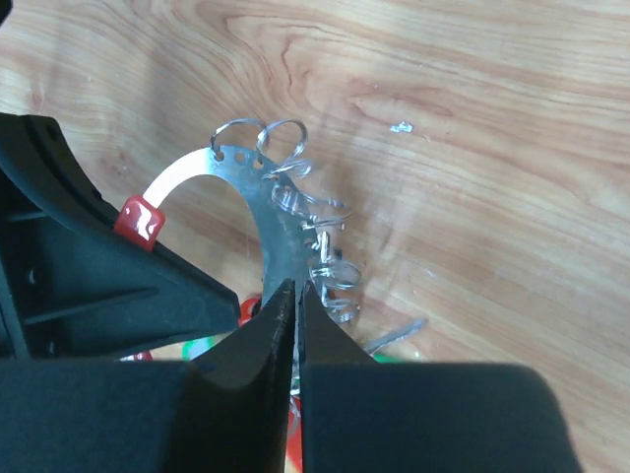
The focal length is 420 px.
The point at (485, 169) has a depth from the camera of 18 cm.
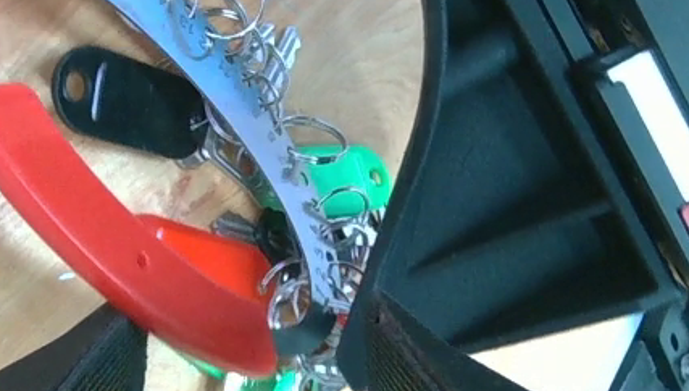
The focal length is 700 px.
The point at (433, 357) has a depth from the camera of 11 cm.
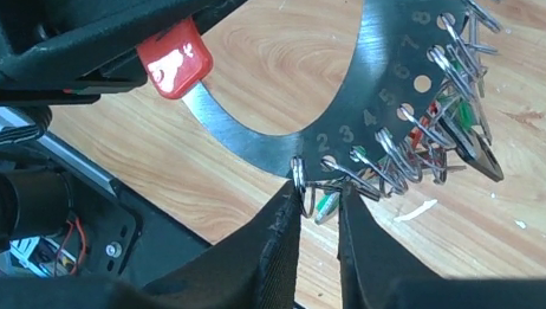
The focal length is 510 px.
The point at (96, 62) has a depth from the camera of 14 cm.
